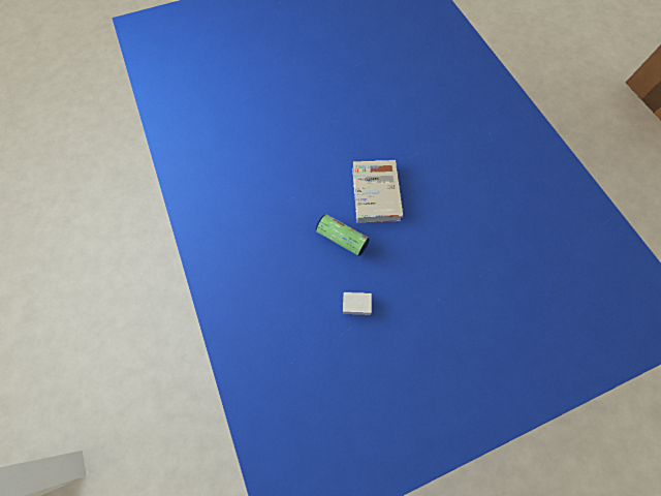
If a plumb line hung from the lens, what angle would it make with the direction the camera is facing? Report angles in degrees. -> around 22 degrees
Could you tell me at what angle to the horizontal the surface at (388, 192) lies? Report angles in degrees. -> around 0 degrees
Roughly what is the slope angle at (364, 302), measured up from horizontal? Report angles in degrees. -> around 0 degrees
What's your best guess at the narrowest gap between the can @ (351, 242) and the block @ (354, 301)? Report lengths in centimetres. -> around 10 centimetres
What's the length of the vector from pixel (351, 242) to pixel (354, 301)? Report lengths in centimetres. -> around 15 centimetres
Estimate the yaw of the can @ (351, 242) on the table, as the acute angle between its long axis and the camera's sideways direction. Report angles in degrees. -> around 32 degrees
